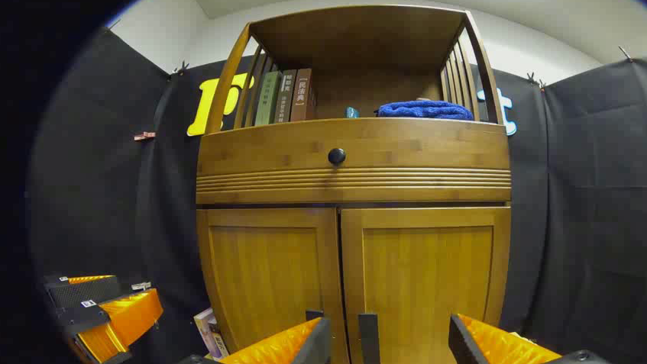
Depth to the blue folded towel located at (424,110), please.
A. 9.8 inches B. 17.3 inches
B
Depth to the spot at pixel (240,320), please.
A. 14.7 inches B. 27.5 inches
A
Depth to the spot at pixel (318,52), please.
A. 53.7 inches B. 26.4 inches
B
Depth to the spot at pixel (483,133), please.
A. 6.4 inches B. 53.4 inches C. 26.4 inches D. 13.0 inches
D
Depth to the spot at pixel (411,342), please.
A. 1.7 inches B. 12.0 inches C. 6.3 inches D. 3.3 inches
B
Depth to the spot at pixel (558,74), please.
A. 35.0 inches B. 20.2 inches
A
